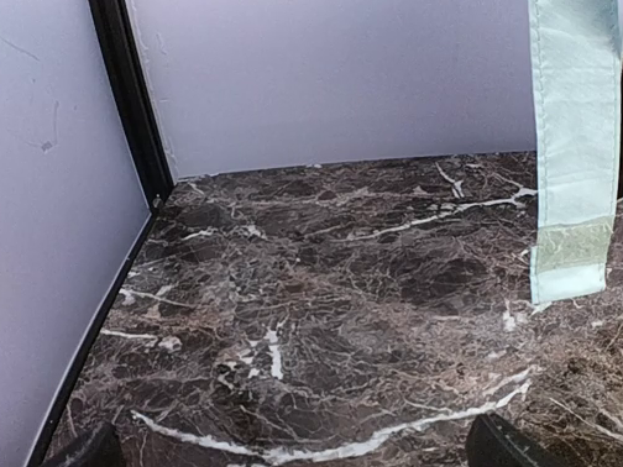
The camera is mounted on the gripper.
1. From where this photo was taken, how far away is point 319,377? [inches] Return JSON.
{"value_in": 9.2}
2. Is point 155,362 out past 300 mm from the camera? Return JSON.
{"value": false}
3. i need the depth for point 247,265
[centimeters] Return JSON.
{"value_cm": 32.5}
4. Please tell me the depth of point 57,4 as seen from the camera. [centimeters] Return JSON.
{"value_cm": 30.5}
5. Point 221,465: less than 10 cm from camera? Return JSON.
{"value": false}
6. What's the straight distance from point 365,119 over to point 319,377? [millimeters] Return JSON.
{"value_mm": 315}
